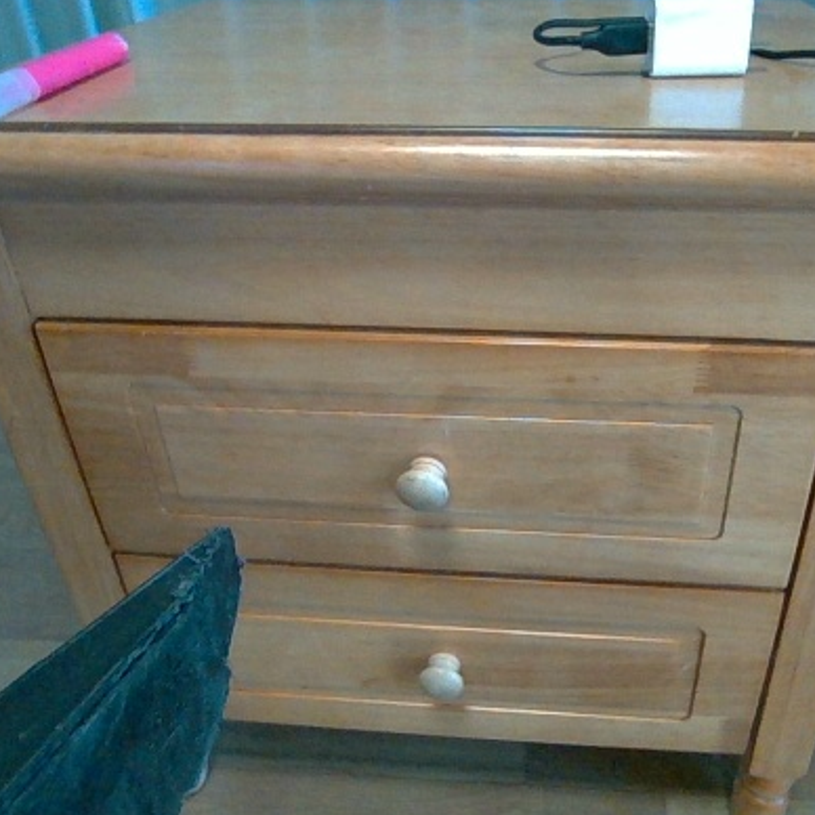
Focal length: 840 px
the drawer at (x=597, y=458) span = 37 centimeters
